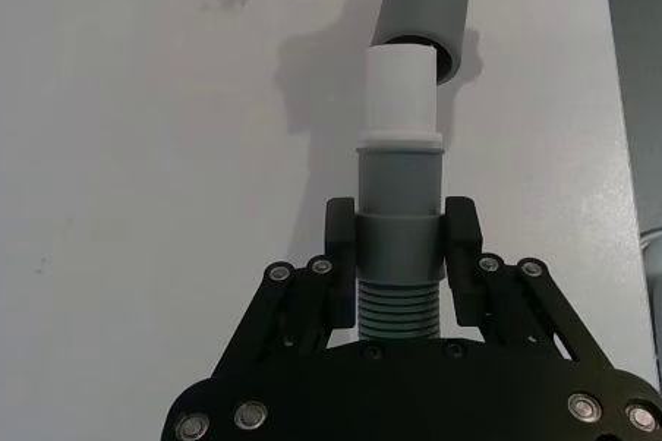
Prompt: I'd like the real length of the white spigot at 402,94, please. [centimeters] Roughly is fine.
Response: 3 centimeters

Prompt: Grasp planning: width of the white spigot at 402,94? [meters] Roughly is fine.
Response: 0.02 meters

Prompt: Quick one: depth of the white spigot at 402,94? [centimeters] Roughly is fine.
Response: 17 centimeters

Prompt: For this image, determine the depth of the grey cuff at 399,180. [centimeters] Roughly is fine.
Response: 17 centimeters

